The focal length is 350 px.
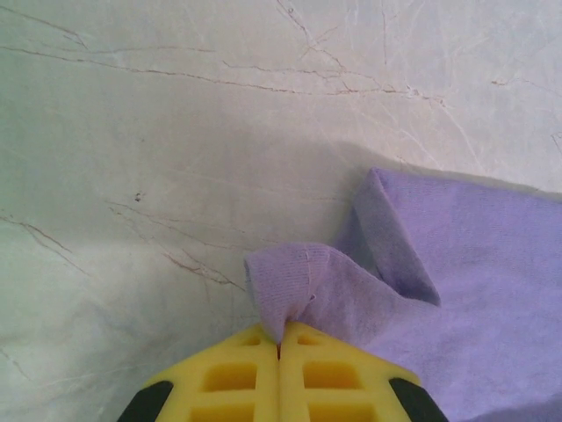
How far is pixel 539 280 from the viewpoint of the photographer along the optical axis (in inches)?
5.70

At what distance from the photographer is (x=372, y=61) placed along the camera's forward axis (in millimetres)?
121

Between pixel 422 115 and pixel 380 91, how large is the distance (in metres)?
0.02

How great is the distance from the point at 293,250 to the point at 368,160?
47mm

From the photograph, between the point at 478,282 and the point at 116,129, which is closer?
the point at 116,129

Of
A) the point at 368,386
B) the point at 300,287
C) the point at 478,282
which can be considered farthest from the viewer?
the point at 478,282

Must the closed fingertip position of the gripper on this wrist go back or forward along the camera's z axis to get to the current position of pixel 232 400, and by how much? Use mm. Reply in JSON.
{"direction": "back", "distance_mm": 35}

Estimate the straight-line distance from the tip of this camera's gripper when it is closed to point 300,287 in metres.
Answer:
0.02

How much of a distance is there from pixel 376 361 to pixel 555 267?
125mm

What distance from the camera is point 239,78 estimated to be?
0.376 feet

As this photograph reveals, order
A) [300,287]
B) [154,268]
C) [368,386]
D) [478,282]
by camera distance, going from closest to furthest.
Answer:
[368,386]
[300,287]
[154,268]
[478,282]

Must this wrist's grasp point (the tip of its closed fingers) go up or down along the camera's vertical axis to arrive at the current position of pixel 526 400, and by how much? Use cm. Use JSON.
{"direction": "down", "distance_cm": 5.2}

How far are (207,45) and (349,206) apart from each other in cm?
7.3

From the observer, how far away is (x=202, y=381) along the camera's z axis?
0.214 feet

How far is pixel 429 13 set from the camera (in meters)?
0.12

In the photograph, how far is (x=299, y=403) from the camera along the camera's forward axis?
0.06 metres

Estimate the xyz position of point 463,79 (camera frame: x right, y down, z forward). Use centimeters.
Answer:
(7.0, -5.0, 12.8)

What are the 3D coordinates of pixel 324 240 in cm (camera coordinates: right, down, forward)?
(1.8, 1.0, 12.7)

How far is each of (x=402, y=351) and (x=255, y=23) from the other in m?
0.13

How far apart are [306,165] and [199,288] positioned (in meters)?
0.06

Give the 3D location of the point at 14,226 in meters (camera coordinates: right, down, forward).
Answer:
(-0.083, 0.005, 0.108)

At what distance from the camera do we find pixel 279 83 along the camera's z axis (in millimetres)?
117

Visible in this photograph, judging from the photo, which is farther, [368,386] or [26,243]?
[26,243]

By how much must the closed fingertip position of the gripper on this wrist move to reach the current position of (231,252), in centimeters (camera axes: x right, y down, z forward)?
(-1.6, -2.1, 2.9)

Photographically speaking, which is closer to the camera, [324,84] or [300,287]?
[300,287]

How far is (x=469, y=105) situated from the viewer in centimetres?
13.0

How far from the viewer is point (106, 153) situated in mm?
110
